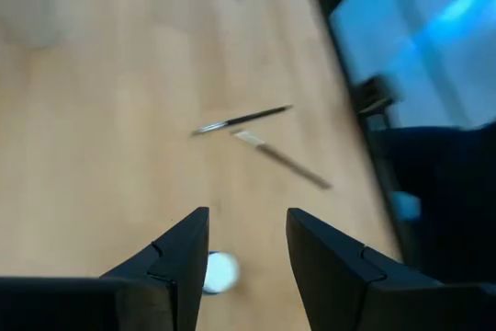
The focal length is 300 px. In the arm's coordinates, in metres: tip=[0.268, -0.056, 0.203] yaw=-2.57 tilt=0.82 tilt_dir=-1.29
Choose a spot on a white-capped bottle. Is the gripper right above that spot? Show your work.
White-capped bottle: at (219, 272)
Where the gripper would land: (168, 272)
Error right in the picture ≈ 0.023 m
Error up in the picture ≈ -0.008 m
Picture right, in the arm's axes = (cos(yaw), sin(yaw)) = (cos(-2.57), sin(-2.57)) = (-0.841, -0.541)
Picture up, in the arm's axes = (-sin(yaw), cos(yaw)) = (0.541, -0.841)
Move = error right × picture right + error up × picture up = 0.023 × (-0.841, -0.541) + (-0.008) × (0.541, -0.841) = (-0.024, -0.006) m
New position = tip + move = (0.268, -0.056) + (-0.024, -0.006) = (0.244, -0.062) m
Length of the move = √((-0.024)² + (-0.006)²) = 0.025 m
Lined up (within 0.02 m)? 0.025 ≥ 0.02, so no
